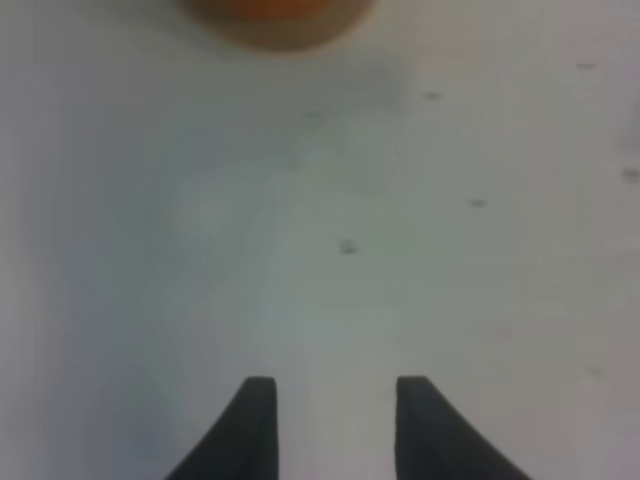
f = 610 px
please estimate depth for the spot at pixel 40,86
0.276m.

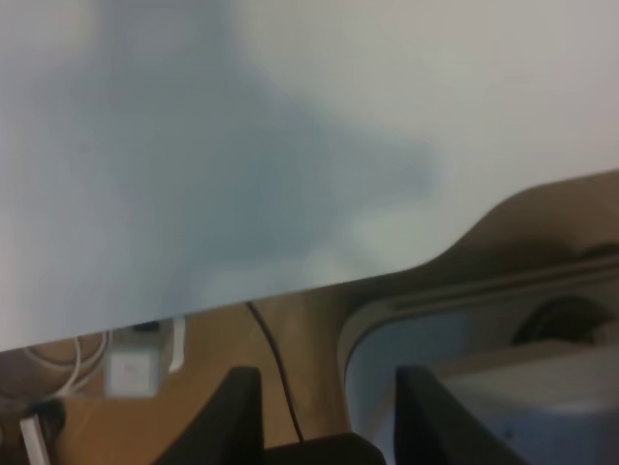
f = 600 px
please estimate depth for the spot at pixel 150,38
0.235m.

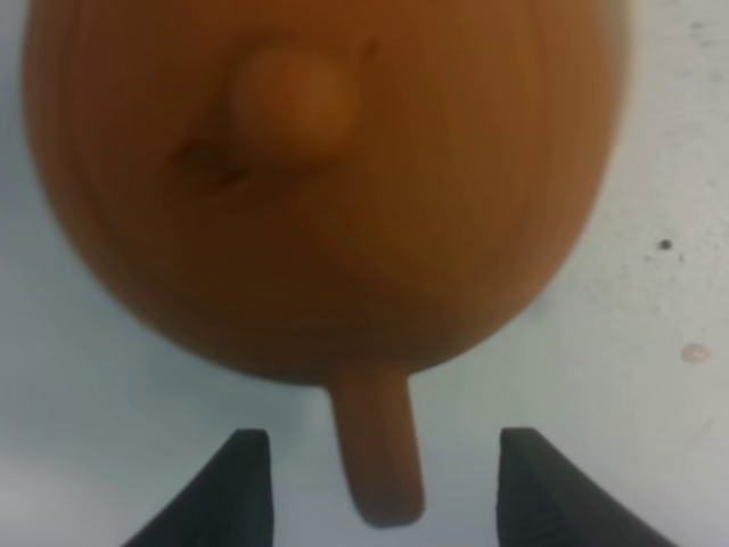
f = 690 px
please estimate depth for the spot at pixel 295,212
0.087m.

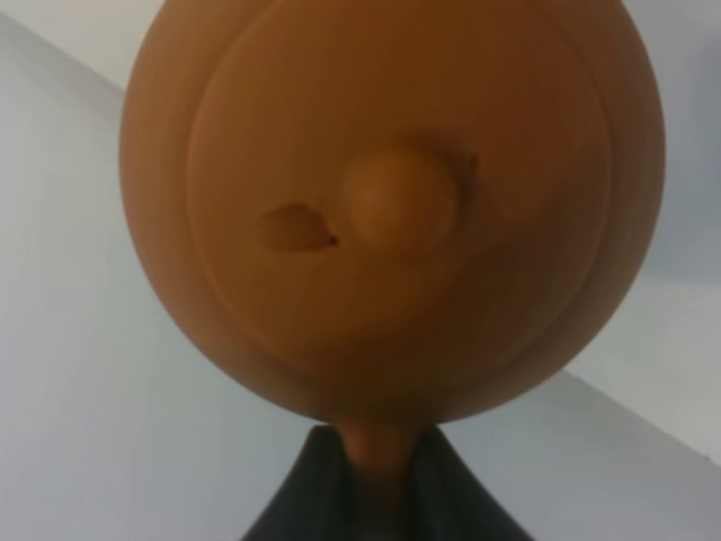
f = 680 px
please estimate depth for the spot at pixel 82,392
0.328m.

